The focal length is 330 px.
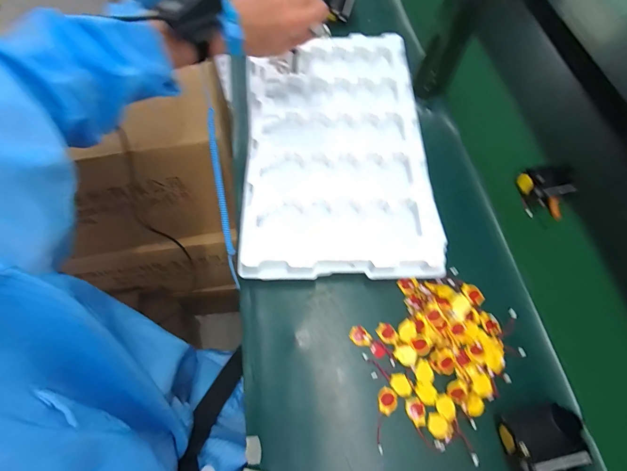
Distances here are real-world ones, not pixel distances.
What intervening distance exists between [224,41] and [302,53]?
19.9cm

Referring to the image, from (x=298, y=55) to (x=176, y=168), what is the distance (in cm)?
27.7

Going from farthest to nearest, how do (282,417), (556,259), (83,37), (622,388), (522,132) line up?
(522,132)
(556,259)
(622,388)
(282,417)
(83,37)

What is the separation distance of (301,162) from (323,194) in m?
0.060

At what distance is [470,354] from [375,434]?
140 mm

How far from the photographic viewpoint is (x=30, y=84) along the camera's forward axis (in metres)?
0.278

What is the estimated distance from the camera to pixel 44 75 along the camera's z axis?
283 mm

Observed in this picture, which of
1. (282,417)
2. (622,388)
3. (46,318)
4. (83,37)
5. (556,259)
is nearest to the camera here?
(46,318)

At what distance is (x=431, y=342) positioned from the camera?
379 mm

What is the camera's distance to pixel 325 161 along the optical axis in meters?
0.462

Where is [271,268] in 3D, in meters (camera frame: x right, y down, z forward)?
(-0.052, 0.040, 0.399)

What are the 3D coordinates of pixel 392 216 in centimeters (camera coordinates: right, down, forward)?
(10.3, -2.5, 42.5)

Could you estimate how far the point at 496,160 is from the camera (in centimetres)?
77.0

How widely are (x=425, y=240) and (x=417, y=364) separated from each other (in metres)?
0.145

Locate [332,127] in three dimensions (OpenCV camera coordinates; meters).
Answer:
(0.028, -0.160, 0.483)

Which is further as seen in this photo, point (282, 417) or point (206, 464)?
point (206, 464)

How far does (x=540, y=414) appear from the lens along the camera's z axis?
13.23 inches

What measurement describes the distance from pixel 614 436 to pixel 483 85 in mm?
659

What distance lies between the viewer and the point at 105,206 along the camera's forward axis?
20.51 inches

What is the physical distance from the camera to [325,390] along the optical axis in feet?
1.207

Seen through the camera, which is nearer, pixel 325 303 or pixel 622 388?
pixel 325 303

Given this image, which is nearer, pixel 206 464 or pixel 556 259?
pixel 206 464

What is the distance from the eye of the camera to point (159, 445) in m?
0.316
